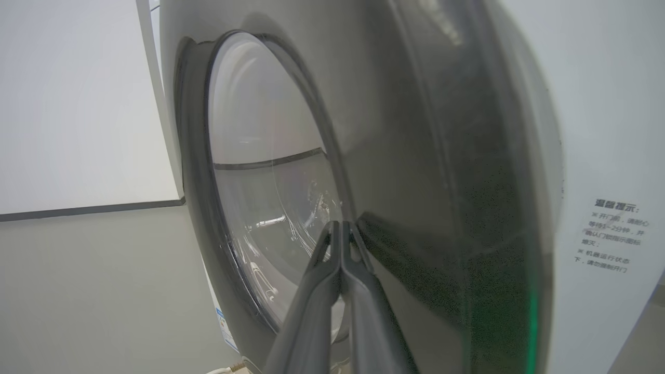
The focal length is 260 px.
- farther of the surface at (76, 280) and the washer at (613, 130): The surface at (76, 280)
- range to the surface at (63, 66): 102.4cm
- the surface at (103, 309) distance from lens: 73.5cm
- farther from lens, the surface at (566, 350) or the surface at (609, 151): The surface at (566, 350)
- the surface at (587, 356) depth value: 15.0cm
